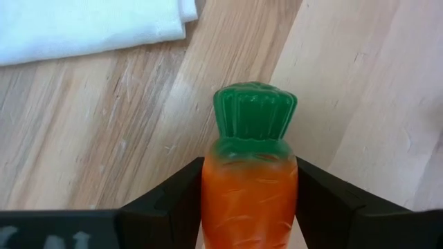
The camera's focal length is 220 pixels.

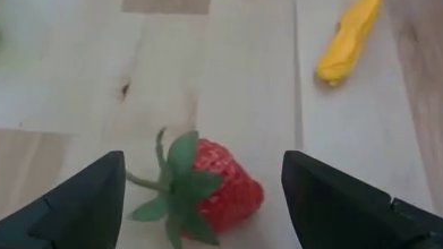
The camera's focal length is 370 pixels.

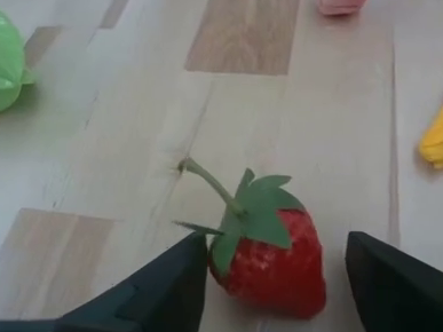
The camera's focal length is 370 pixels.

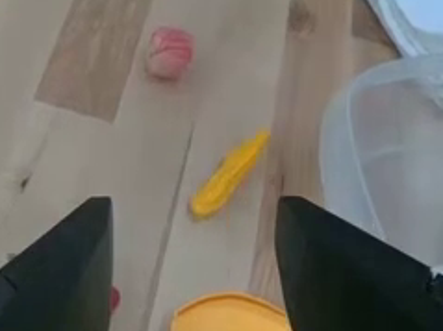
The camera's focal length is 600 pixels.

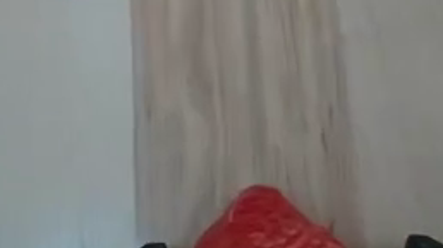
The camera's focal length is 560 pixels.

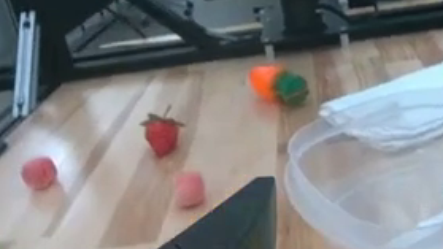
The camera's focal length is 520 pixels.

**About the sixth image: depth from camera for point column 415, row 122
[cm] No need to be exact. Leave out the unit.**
44

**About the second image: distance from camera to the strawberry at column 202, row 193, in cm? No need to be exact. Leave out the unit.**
11

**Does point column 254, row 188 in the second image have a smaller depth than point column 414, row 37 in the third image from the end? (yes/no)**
Yes

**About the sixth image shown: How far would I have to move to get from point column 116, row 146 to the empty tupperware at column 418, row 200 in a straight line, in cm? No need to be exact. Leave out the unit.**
32

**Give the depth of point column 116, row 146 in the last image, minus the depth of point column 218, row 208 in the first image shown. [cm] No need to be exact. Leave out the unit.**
48

